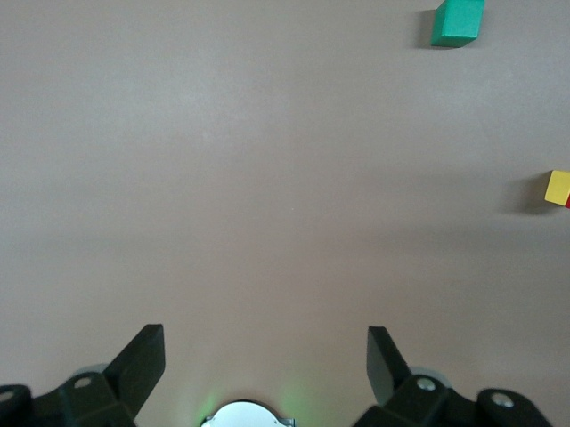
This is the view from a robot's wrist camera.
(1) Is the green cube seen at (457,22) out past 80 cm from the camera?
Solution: no
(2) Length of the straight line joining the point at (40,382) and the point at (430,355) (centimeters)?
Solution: 80.1 cm
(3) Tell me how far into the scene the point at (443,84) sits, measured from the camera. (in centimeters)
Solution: 52.9 cm
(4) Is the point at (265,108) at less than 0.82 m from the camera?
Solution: yes
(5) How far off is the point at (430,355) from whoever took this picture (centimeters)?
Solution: 63.8 cm
